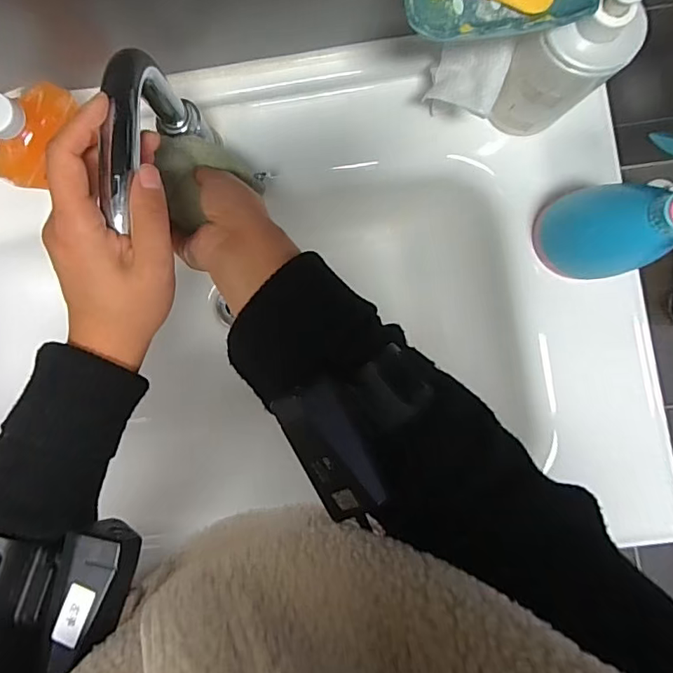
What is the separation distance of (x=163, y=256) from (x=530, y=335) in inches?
15.79

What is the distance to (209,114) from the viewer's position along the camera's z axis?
47.2 centimetres

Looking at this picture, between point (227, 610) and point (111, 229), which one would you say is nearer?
point (227, 610)

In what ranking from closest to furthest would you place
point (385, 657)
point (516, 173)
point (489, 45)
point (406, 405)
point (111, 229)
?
point (385, 657), point (111, 229), point (406, 405), point (489, 45), point (516, 173)

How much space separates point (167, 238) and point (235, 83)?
28.9 centimetres

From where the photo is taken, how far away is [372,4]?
44.5 centimetres

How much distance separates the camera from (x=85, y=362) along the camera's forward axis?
280 millimetres

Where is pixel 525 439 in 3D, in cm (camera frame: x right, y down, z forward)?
(17.9, 9.4, 54.2)

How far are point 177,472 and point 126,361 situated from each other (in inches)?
11.09

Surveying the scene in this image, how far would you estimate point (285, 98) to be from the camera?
1.538 ft

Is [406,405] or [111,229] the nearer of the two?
[111,229]

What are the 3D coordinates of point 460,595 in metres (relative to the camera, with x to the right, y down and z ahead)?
(0.044, 0.096, 0.214)

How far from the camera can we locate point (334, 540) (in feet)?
0.829

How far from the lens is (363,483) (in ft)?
0.864

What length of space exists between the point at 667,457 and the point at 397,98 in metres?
0.419

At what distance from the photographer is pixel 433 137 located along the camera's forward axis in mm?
500

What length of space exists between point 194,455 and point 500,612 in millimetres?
385

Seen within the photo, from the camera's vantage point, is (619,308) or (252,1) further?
(619,308)

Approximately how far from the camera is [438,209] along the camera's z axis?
1.721ft

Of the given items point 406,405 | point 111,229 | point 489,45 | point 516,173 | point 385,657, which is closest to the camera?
point 385,657

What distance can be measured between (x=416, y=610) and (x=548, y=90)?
15.59 inches

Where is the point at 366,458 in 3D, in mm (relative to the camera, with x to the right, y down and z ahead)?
(13, 59, 268)

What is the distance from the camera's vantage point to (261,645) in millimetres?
204
